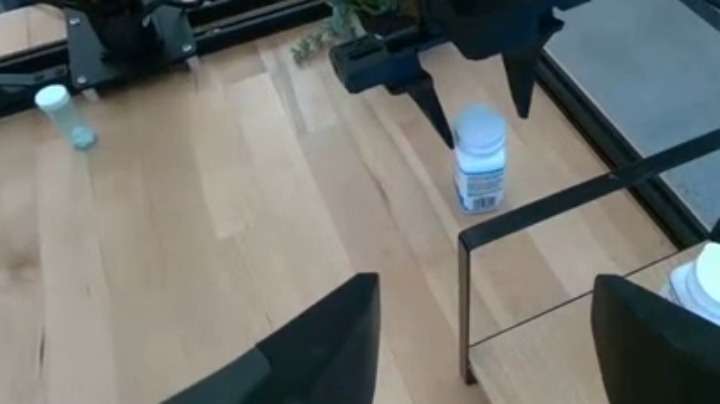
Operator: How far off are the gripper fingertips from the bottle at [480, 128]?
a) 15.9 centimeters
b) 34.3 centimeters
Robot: b
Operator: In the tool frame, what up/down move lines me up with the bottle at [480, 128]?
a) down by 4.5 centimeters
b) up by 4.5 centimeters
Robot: a
